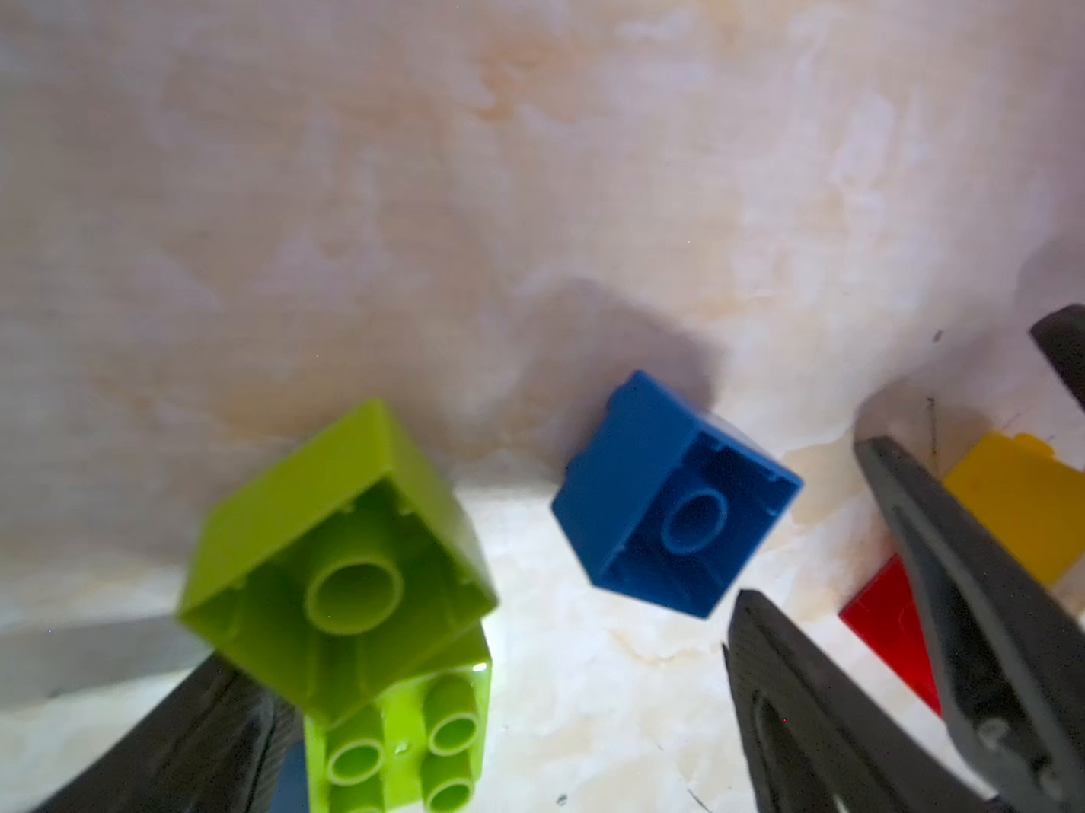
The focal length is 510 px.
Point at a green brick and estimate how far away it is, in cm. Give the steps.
Location: (336, 576)
Endpoints: (259, 477), (404, 678)
Span in pixels = √((404 − 259)² + (678 − 477)²) = 248 px
Physical span ≈ 3.5 cm
Distance from the camera = focal length × physical span ÷ span in pixels = 510 × 3.5 ÷ 248 = 7.2 cm
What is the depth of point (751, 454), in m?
0.086
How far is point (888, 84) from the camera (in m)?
0.099
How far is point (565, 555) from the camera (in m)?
0.114
